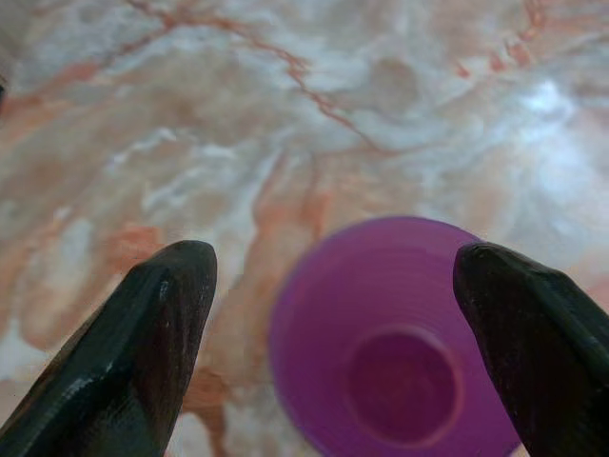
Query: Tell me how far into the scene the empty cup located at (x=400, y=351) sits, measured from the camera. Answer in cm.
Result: Roughly 17.8 centimeters.
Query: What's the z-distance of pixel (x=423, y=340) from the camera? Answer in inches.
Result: It's about 7.0 inches away.
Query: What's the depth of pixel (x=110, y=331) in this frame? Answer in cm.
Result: 6.0 centimeters.
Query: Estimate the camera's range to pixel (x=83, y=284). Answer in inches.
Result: Pixel (x=83, y=284) sits about 9.8 inches away.
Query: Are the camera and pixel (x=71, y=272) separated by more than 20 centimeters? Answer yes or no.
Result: Yes
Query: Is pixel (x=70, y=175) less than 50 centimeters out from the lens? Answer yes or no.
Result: Yes
